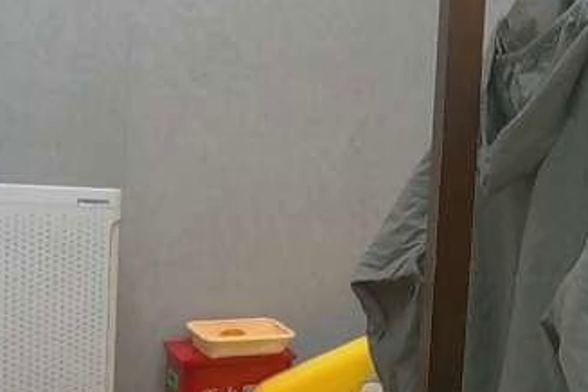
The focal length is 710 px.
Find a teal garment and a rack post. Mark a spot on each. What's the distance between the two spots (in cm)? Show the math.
Teal garment: pixel (579, 304), depth ≈ 48.1 cm
Rack post: pixel (459, 223), depth ≈ 69.6 cm
Offset in the image plane ≈ 7.6 cm
Depth offset = 69.6 − 48.1 = 21.5 cm
Straight-line distance = √(offset in the image plane² + depth offset²) = √(7.6² + 21.5²) = 22.8 cm
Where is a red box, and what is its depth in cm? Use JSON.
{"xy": [220, 385], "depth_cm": 198.2}
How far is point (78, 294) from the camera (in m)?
1.578
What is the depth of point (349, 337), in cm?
243.8
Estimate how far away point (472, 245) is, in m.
0.698
